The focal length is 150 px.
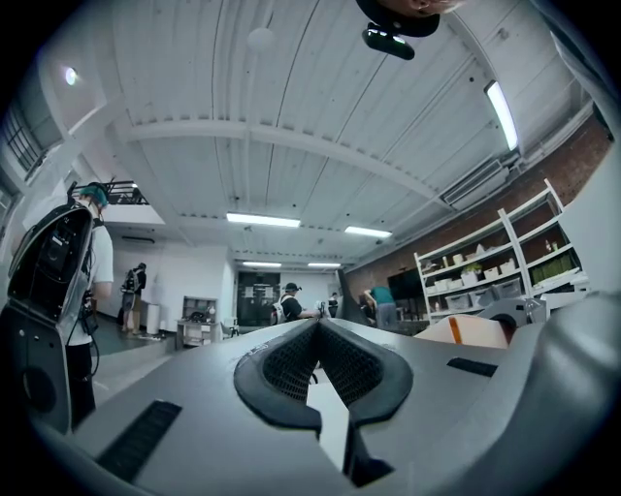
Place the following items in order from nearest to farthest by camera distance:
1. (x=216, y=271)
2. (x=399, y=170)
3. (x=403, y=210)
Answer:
(x=399, y=170) < (x=403, y=210) < (x=216, y=271)

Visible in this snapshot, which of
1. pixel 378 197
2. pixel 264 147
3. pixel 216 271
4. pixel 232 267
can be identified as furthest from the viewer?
pixel 232 267

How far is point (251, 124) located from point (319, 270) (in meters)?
5.150

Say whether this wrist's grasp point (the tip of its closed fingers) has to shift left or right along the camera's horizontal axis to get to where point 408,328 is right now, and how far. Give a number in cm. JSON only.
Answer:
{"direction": "right", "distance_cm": 138.5}

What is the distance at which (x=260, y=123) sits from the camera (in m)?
1.319

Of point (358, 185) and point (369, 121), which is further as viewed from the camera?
point (358, 185)

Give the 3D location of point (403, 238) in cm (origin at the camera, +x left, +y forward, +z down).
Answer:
(-274.2, 417.9, -19.5)

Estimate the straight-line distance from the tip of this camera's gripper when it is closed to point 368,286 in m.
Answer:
5.706

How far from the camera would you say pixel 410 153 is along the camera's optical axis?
172.6 centimetres

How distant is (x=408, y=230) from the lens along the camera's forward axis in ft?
12.495

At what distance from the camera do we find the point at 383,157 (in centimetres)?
182.7

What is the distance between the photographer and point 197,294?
3133 mm

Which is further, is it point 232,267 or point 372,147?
point 232,267

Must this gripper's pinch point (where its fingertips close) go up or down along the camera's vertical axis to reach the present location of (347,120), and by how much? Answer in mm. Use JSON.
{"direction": "up", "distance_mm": 1491}

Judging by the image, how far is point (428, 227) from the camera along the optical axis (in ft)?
11.160

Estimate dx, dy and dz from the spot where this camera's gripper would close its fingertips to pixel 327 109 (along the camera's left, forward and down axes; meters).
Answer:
(-0.123, 1.139, -1.524)

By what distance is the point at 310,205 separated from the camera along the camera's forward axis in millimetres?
2799

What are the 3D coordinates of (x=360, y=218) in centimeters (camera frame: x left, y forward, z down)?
(-105.8, 332.3, -62.6)

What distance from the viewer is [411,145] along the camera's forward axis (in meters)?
1.606

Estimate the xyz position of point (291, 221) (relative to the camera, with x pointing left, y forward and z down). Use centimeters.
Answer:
(41.4, 250.8, -41.4)

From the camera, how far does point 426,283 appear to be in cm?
297.4

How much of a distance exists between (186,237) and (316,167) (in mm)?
3697

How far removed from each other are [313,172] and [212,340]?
163.07 inches

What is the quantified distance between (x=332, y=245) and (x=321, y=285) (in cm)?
176.6

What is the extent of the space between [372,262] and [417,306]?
235.1cm

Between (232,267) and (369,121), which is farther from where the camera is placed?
(232,267)

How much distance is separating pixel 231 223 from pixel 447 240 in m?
5.128
